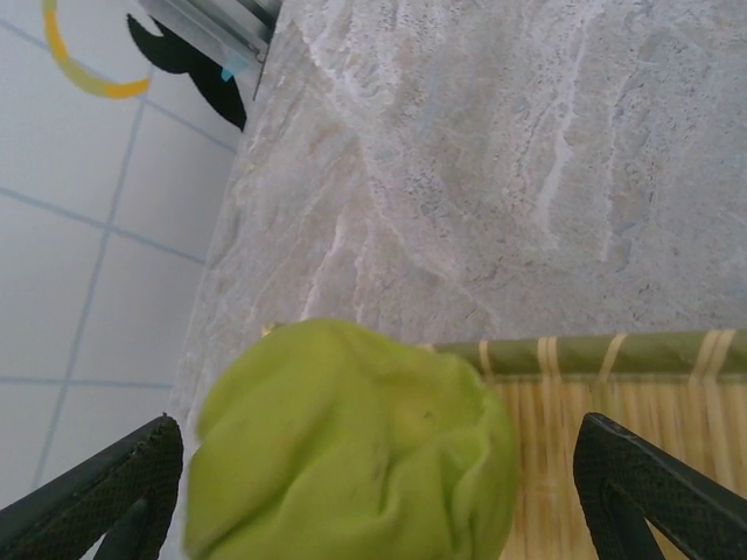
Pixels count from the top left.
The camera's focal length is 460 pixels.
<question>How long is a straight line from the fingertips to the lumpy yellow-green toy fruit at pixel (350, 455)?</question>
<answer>That's about 24mm.</answer>
